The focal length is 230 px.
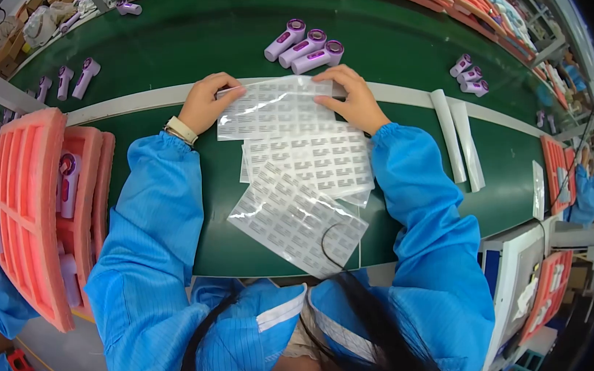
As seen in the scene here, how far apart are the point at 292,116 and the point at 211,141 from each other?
138 millimetres

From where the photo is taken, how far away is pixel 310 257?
0.34 meters

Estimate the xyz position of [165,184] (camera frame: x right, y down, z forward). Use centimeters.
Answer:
(-17.4, 0.0, 26.3)

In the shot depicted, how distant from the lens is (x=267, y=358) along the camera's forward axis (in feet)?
0.48

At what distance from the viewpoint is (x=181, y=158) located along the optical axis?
0.29 meters

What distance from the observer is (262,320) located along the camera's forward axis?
176 millimetres

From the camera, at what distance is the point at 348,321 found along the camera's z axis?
0.19 m

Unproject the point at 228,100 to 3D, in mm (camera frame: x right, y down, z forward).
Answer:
(-103, -131, 314)

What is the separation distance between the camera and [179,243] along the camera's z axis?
0.949 feet

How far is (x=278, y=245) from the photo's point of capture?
1.098 ft

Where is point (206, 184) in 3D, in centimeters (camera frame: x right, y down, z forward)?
(-14.1, -0.1, 33.1)

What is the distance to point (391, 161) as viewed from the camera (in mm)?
304

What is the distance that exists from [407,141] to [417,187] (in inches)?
2.70

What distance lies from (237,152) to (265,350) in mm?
281

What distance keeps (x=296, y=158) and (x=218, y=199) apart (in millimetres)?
138

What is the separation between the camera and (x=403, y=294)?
0.665 feet
